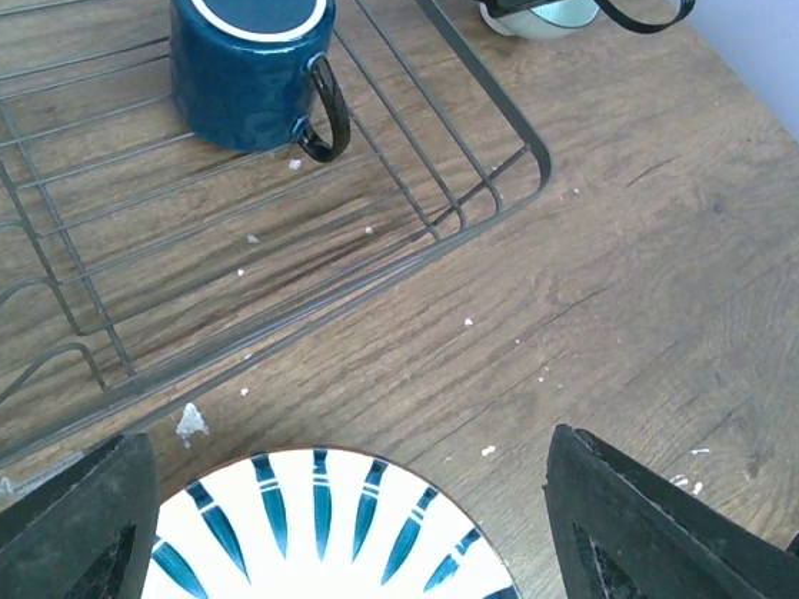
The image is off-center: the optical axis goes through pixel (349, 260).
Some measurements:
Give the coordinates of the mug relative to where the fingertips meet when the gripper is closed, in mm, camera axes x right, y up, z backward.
(-48, 161, -181)
